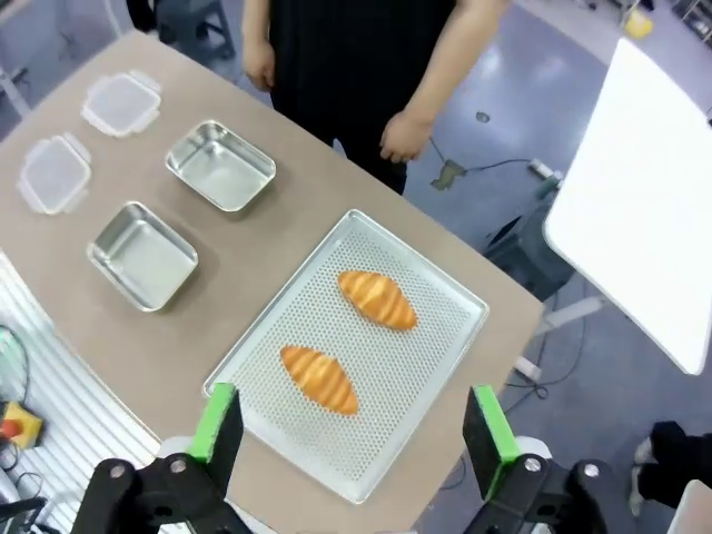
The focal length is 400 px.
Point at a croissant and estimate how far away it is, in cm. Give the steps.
Location: (317, 373)
Edge pixels: (289, 346), (355, 411)
Size in the image = √((355 − 289)² + (411 − 346)²) = 93 px
Physical size ≈ 14.0 cm
Depth = focal length × physical size / size in the image = 400 × 14.0 / 93 = 60.2 cm
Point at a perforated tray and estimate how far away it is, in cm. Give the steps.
Location: (398, 372)
Edge pixels: (278, 451), (422, 256)
Size in the image = √((422 − 278)² + (451 − 256)²) = 242 px
Physical size ≈ 40.5 cm
Depth = focal length × physical size / size in the image = 400 × 40.5 / 242 = 66.9 cm
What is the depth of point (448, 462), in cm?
60.6
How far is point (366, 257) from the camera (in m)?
0.694
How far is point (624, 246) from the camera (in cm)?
80.6
